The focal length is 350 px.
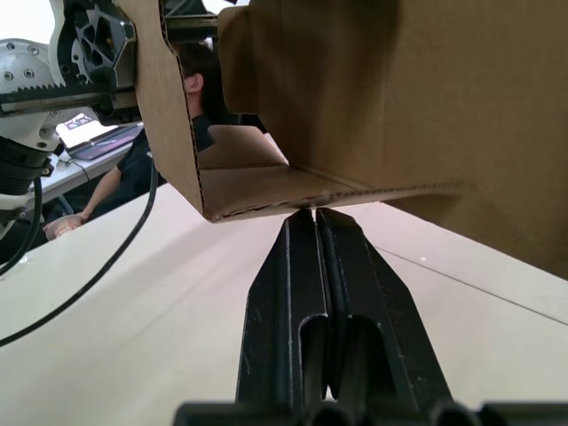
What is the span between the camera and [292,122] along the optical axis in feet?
0.53

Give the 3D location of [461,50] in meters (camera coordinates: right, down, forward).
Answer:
(0.046, -0.040, 0.087)

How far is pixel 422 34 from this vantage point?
0.298ft

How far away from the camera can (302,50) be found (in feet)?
0.47

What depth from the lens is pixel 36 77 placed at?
0.720 feet

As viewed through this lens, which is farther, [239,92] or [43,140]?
[43,140]

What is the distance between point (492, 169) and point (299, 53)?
0.09 m

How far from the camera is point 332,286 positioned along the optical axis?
0.07 metres

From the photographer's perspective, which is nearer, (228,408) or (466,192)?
(228,408)

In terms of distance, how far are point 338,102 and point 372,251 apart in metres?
0.07

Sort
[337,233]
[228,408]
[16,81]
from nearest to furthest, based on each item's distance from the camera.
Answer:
[228,408]
[337,233]
[16,81]

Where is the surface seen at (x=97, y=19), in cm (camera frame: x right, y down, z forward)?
(-7.5, -7.8, 14.2)

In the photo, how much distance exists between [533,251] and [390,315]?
0.05 metres

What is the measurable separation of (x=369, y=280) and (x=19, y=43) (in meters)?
0.27

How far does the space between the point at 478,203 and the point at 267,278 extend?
0.06m

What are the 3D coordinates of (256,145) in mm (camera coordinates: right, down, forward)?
(-13, -34, 183)

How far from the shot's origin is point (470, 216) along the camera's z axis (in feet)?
0.31

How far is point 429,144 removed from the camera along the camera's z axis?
0.10 m

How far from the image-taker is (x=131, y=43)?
125mm

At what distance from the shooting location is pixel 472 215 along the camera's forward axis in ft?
0.30

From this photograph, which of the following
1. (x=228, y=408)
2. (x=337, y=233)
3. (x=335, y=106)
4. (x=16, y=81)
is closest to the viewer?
(x=228, y=408)

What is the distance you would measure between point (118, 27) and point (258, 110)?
0.08m

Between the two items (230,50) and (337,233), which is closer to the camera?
(337,233)
